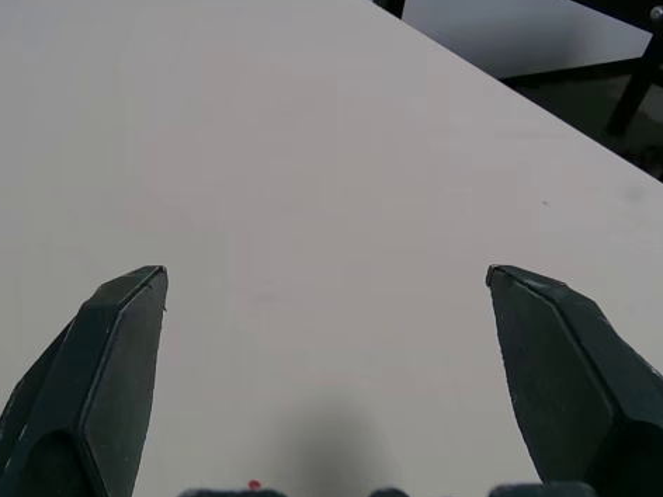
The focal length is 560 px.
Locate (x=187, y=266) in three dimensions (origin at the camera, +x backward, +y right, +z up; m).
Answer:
(-0.214, -0.057, -0.007)

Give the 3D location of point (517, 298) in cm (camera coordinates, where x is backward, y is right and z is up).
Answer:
(-11.3, 3.7, -1.0)

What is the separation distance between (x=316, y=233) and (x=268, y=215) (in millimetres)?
23

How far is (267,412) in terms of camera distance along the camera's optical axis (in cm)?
17.0

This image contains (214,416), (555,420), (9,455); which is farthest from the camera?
(214,416)

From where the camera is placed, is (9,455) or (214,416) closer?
(9,455)

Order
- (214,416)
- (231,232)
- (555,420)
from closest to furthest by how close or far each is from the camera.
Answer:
(555,420) → (214,416) → (231,232)

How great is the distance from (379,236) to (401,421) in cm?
8.9

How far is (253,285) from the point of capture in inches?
8.26

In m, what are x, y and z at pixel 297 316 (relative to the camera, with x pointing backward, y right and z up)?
(-0.201, -0.013, -0.025)

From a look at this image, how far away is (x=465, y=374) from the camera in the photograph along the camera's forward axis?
0.189 metres

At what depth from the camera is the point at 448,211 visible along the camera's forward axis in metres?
0.258

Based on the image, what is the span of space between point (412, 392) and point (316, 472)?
1.67 inches

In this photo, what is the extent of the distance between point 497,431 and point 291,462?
0.212 feet

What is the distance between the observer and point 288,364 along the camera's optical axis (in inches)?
7.27

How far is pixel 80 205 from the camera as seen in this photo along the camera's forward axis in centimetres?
23.4

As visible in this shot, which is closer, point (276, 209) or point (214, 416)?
point (214, 416)

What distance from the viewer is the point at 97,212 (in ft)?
0.761

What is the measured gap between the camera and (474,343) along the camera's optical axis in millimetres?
200

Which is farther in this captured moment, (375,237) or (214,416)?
(375,237)

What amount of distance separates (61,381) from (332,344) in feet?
0.403

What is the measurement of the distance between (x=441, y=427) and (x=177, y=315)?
97 millimetres

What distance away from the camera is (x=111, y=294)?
0.099 m
